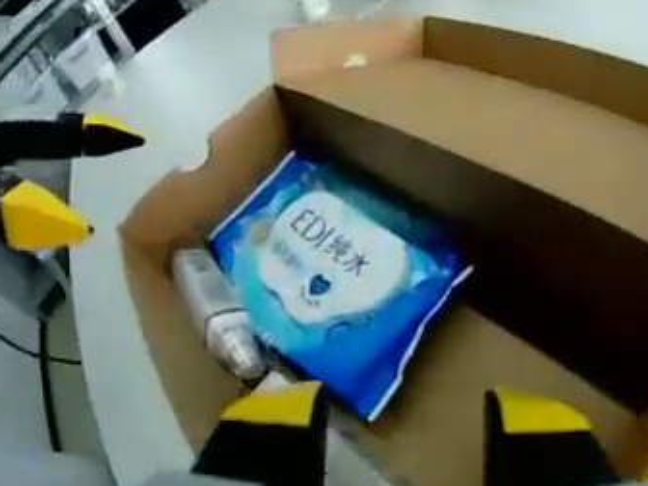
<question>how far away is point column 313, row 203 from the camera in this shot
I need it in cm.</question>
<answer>27.0cm</answer>
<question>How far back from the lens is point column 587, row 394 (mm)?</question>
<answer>148mm</answer>
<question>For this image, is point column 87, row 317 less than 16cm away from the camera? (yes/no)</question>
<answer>no</answer>
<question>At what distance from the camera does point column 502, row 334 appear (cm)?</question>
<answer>18.7cm</answer>
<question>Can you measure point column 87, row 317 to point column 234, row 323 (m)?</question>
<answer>0.258m</answer>
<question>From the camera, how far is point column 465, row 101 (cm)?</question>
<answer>21.7cm</answer>
